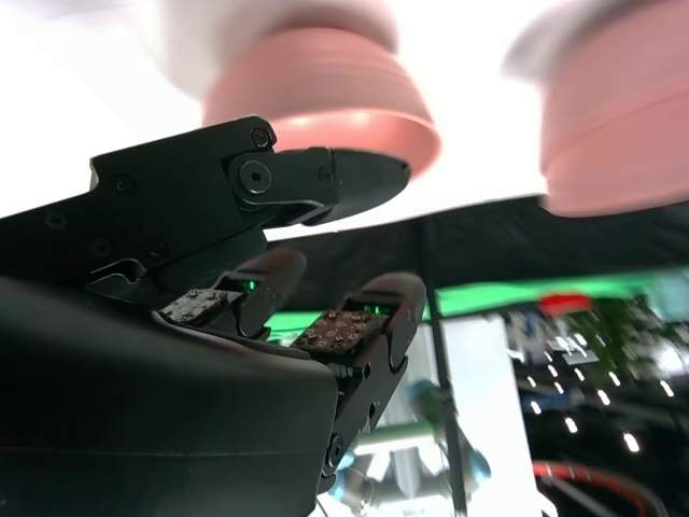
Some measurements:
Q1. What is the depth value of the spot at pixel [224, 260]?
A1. Roughly 8.9 centimeters.

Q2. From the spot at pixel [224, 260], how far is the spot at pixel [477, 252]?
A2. Roughly 82.1 centimeters.

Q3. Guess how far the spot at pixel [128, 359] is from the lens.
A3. Roughly 6.3 centimeters.

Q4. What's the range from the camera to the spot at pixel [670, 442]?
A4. Roughly 389.1 centimeters.

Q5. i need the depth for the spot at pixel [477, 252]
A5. Roughly 85.8 centimeters.

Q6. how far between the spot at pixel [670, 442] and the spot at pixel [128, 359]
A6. Roughly 515.7 centimeters.

